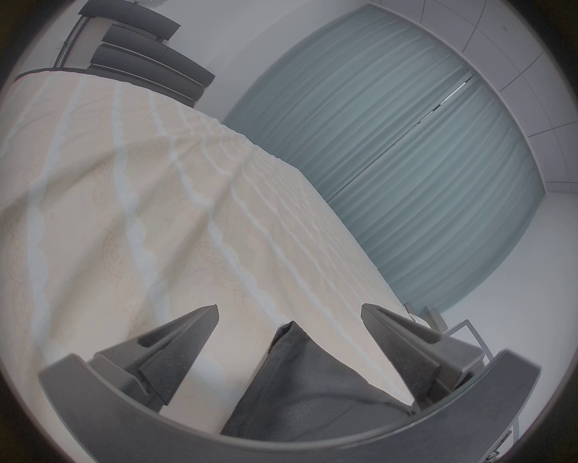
Which object, the point at column 335, row 193 or the point at column 266, row 244, has more distance to the camera? The point at column 335, row 193.
For this image, determine the depth of the point at column 267, row 139. 151.6 cm.
Where along the depth axis is the point at column 310, row 274, counting from the camera? 24.6 cm.
